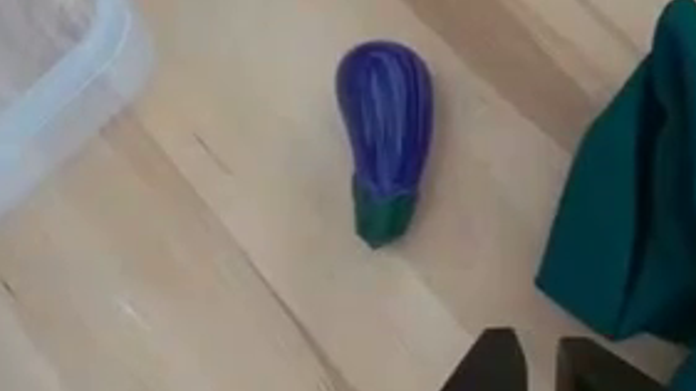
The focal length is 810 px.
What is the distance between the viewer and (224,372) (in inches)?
12.59

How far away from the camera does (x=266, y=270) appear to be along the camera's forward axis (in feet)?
1.05

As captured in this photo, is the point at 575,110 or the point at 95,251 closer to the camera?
the point at 575,110

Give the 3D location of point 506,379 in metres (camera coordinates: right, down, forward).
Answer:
(0.018, 0.021, 0.088)

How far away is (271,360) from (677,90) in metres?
0.18

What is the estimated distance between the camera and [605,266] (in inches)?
10.12

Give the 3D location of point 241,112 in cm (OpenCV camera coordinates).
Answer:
(-4.2, -3.3, 33.4)

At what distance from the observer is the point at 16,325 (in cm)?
34.6

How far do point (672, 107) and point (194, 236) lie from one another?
0.19m

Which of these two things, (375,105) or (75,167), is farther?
(75,167)

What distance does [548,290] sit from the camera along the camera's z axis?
0.909 ft

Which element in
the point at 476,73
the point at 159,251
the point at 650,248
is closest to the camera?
the point at 650,248

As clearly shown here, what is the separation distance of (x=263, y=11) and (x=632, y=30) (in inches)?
5.81

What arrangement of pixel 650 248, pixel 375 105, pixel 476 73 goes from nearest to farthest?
pixel 650 248 → pixel 375 105 → pixel 476 73

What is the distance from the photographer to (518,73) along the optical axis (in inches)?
12.09

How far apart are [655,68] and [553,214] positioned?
0.227 ft

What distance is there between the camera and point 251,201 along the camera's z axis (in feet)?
1.07

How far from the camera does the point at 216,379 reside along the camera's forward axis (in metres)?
0.32

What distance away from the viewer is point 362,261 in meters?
0.31

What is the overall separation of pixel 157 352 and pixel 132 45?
12.7 cm

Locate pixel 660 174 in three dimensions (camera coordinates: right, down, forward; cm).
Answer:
(10.2, -0.7, 25.3)

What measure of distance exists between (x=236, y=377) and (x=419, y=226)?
0.09 meters

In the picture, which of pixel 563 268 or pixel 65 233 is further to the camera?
pixel 65 233
